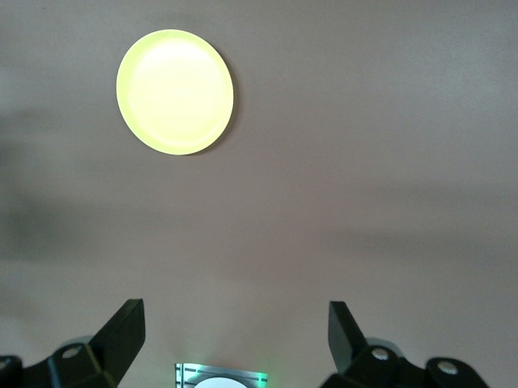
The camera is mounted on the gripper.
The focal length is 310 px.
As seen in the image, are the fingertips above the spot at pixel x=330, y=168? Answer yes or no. No.
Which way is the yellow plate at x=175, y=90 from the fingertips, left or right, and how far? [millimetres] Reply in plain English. Close to 121 mm to the left.
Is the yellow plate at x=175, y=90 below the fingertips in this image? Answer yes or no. No.
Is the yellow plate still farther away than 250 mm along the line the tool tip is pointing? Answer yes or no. Yes.
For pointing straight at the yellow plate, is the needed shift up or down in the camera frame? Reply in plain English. The gripper should go up.
